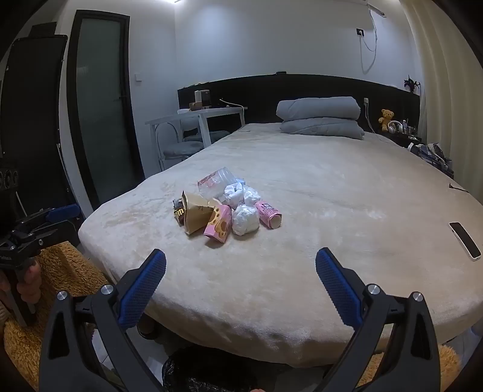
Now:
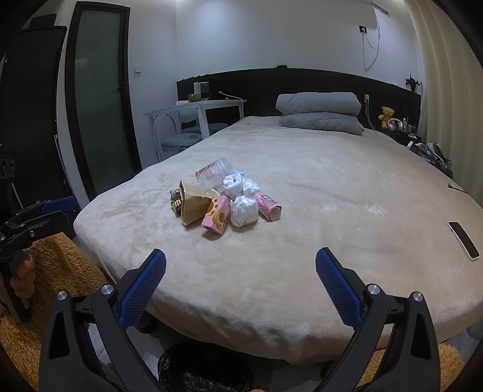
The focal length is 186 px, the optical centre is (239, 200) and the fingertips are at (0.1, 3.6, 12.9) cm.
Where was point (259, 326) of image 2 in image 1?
[260, 331]
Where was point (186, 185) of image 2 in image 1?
[188, 195]
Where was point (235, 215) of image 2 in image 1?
[236, 224]
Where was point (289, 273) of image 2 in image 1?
[288, 278]
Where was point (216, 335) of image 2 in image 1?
[219, 339]
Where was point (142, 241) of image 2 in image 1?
[146, 249]
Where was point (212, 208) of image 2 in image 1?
[214, 217]
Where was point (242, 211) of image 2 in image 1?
[243, 219]
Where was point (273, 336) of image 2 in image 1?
[274, 340]
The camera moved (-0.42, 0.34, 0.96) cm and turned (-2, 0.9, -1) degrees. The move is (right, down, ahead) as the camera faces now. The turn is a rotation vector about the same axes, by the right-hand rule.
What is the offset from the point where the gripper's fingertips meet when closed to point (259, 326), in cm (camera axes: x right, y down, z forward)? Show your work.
In image 1: (260, 331)
Lens distortion: too large to triangulate
Estimated depth ≈ 19.5 cm
Right of the camera ≈ 2.5 cm
Down from the camera ≈ 16.1 cm
Offset = (right, down, depth) - fingertips = (2.5, 16.1, 19.5) - (0.1, 3.6, 12.9) = (2.4, 12.5, 6.6) cm
Would closing now pinch that exact spot? no
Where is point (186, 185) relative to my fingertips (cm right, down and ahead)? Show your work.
In image 1: (188, 195)
Lens distortion: small
Corrected for the turn = (188, 195) rotated by (2, -0.9, 1) degrees = (185, 188)
Disparity in y = 188 - 185 = 3 px, too small to triangulate
Estimated depth ≈ 31.8 cm
Right of the camera ≈ -9.3 cm
Down from the camera ≈ -2.5 cm
Offset = (right, down, depth) - fingertips = (-9.3, -2.5, 31.8) - (0.1, 3.6, 12.9) = (-9.4, -6.1, 18.9) cm
Would closing now pinch that exact spot? no
